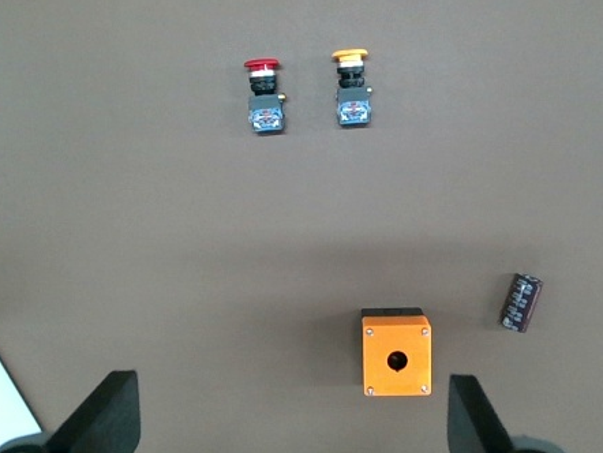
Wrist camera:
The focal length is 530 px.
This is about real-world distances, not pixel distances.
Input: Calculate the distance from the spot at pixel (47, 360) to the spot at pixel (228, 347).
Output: Around 22.1cm
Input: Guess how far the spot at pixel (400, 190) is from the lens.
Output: Around 59.6cm
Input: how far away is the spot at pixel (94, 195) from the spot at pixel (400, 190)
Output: Around 35.3cm
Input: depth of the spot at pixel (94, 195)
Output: Around 62.5cm
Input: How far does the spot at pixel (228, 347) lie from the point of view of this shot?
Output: Around 64.1cm
